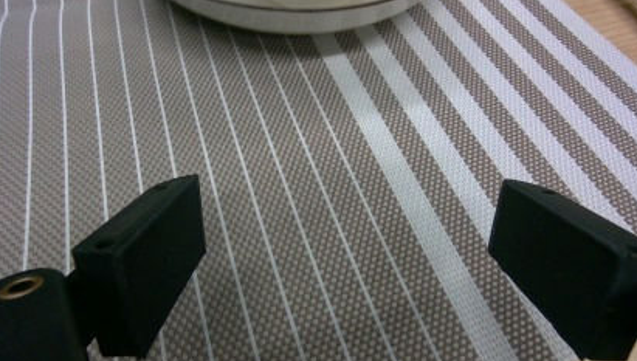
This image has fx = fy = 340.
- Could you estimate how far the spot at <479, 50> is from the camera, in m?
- 0.171 m.
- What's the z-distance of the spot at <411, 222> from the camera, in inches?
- 4.8 in.
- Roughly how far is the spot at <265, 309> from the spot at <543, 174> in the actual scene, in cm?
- 12.0 cm.
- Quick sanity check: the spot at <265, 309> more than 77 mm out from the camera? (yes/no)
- Yes.
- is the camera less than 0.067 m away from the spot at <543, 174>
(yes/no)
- No.
